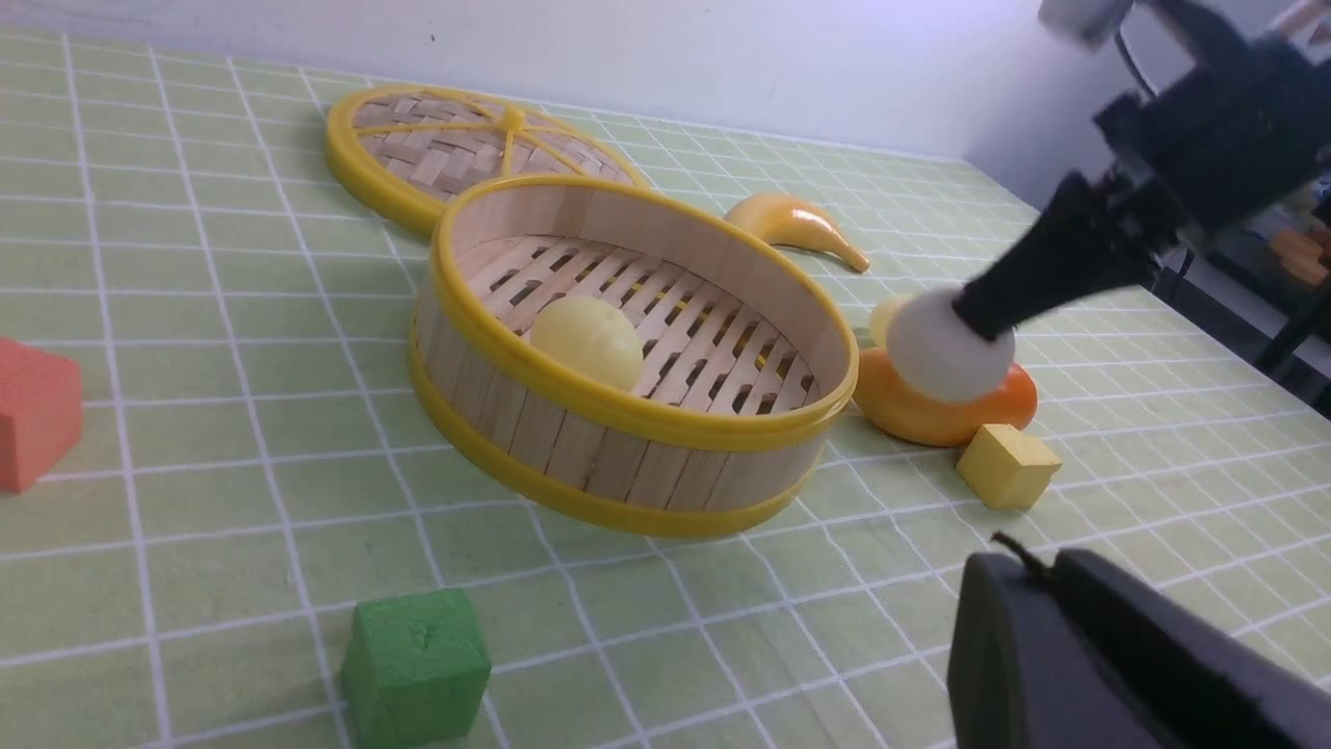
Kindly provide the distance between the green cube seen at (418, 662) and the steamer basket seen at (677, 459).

roughly 140 mm

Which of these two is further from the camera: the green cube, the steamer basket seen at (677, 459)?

the steamer basket

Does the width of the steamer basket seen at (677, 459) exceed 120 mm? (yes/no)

yes

